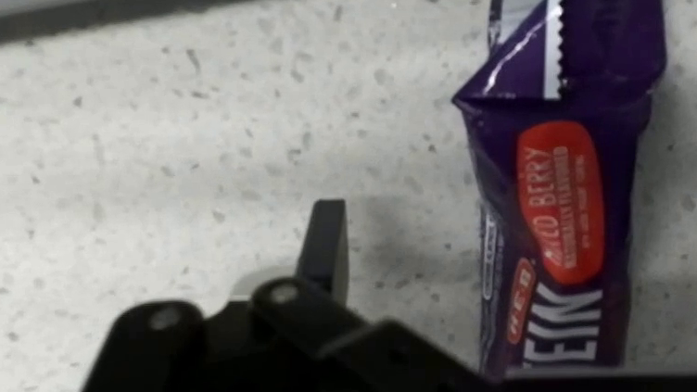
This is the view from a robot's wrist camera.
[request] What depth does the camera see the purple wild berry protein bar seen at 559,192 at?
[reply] 5.6 in
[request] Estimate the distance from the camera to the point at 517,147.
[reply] 5.6 in
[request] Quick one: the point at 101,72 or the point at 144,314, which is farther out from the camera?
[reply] the point at 101,72
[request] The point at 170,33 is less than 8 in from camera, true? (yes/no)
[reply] yes
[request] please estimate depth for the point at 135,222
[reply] 7.0 in
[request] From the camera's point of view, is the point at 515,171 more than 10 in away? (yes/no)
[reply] no
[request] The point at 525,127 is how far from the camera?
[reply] 5.5 in
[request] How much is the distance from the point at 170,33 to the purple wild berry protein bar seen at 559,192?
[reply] 3.7 in
